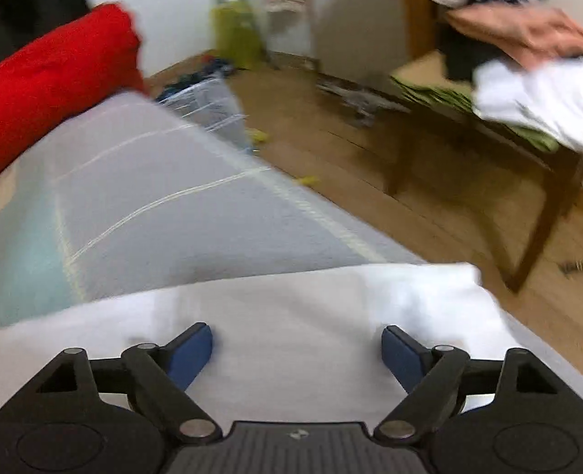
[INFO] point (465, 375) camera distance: 3.1 inches
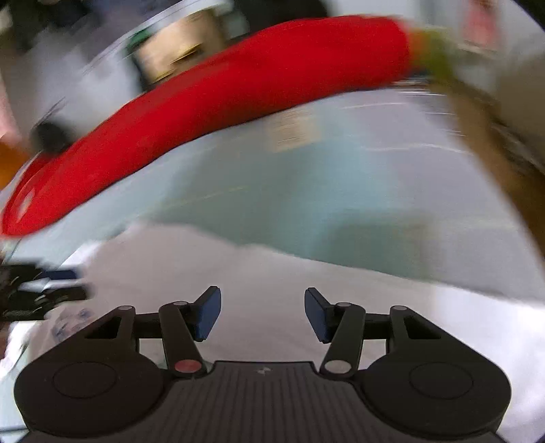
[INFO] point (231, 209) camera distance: 12.9 inches
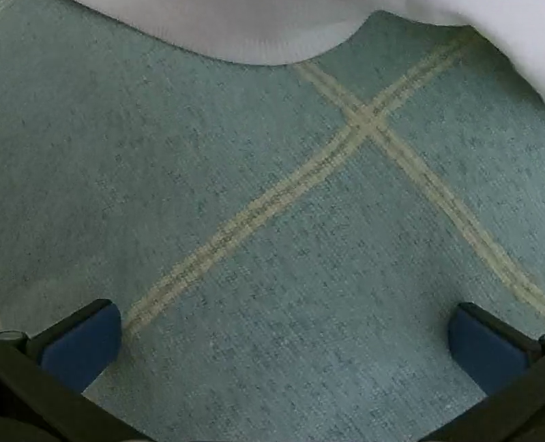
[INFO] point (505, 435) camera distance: 2.4 inches
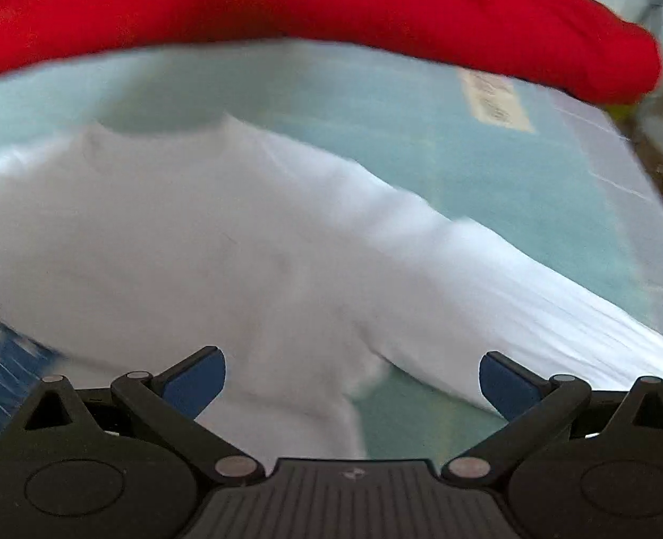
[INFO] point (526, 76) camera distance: 18.6 inches
